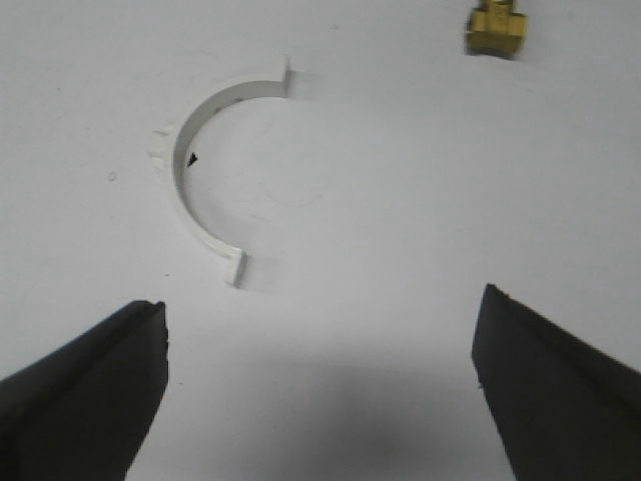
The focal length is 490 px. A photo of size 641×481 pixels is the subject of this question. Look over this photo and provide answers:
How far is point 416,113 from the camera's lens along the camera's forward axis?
1.082ft

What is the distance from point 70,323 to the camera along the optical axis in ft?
0.956

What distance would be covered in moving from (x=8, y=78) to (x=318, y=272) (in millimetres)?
248

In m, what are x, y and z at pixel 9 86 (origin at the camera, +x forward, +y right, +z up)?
(0.333, -0.210, 0.088)

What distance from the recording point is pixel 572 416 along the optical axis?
7.8 cm

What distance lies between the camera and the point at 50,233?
306 mm

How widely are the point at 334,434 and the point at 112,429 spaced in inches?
8.31

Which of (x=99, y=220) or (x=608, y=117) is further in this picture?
(x=608, y=117)

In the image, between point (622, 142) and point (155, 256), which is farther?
point (622, 142)

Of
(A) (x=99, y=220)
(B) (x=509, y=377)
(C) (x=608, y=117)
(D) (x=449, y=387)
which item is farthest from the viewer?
(C) (x=608, y=117)

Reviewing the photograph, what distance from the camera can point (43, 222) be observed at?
1.009 feet

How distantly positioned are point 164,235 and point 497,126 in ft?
0.744

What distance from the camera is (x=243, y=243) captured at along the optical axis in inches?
12.03

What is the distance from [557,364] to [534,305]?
23.1 centimetres

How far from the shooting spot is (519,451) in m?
0.094

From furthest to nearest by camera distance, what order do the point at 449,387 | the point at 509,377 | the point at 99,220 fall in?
1. the point at 99,220
2. the point at 449,387
3. the point at 509,377

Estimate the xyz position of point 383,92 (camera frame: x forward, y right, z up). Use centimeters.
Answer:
(33.4, 4.2, 8.5)

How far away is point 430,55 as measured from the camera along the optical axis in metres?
0.342

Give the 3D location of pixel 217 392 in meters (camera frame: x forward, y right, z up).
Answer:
(0.281, -0.059, -0.099)

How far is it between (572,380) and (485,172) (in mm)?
254

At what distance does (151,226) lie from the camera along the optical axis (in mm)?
308

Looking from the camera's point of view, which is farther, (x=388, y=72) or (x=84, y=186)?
(x=388, y=72)

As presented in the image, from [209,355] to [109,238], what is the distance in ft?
0.314
